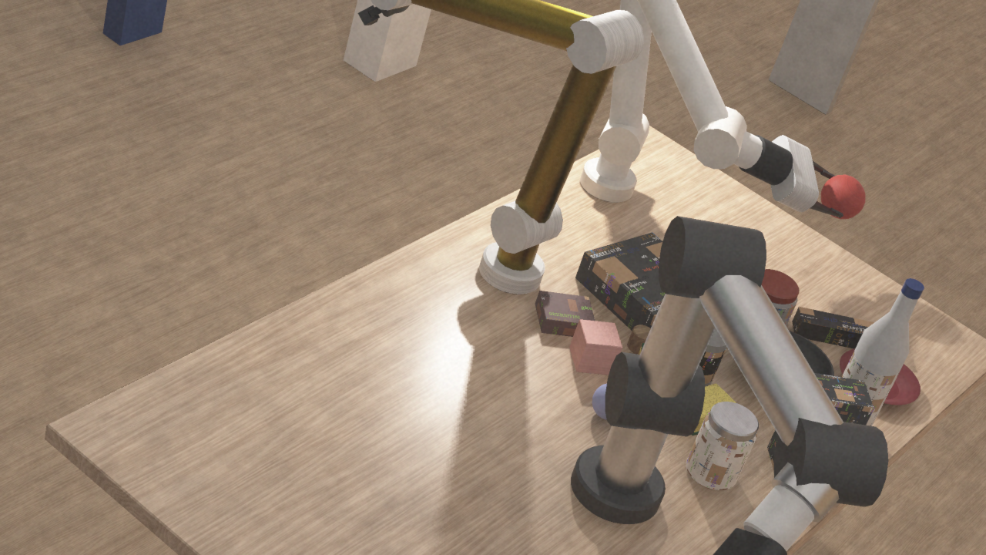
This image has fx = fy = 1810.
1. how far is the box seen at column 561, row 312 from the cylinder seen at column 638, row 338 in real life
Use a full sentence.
The actual distance between the cylinder seen at column 638, row 338 and the box seen at column 561, row 312 is close to 0.4 feet.
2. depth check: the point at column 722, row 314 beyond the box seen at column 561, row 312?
no
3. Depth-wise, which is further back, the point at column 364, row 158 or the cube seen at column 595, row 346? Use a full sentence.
Ranking the point at column 364, row 158 and the cube seen at column 595, row 346 by depth, the farther comes out as the point at column 364, row 158.
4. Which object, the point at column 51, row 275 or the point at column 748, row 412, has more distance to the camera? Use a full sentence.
Between the point at column 51, row 275 and the point at column 748, row 412, the greater distance from the camera belongs to the point at column 51, row 275.
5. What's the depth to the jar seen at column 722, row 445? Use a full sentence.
The range from the camera to the jar seen at column 722, row 445 is 8.7 feet.
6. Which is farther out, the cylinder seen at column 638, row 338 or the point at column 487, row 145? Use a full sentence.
Of the pair the cylinder seen at column 638, row 338 and the point at column 487, row 145, the one farther out is the point at column 487, row 145.
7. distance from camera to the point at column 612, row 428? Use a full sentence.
Seen from the camera, the point at column 612, row 428 lies at a depth of 8.4 feet.
